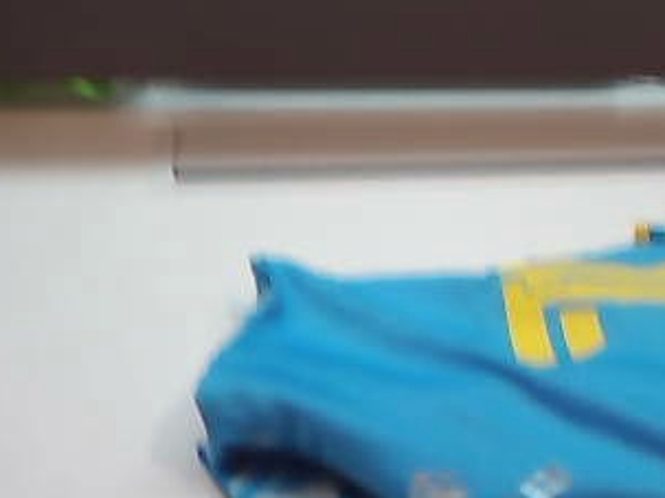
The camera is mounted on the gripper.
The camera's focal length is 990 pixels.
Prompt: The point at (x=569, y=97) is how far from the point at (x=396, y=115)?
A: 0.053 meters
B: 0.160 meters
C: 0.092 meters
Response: B

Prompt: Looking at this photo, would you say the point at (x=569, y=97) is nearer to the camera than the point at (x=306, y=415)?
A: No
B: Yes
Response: A

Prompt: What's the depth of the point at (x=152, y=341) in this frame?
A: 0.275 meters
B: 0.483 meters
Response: B

